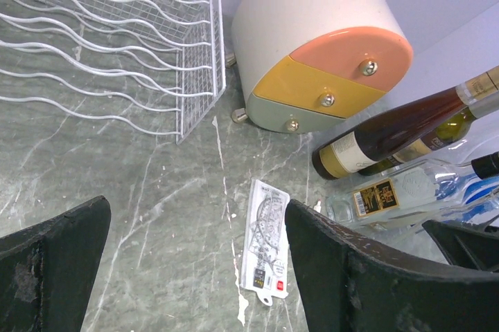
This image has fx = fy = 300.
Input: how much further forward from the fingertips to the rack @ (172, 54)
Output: 40.0 centimetres
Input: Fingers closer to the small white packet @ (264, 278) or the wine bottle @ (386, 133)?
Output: the small white packet
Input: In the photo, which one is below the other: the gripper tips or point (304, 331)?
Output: point (304, 331)
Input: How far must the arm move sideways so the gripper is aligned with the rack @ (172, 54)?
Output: left: 6.2 centimetres
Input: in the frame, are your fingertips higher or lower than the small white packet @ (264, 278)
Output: higher
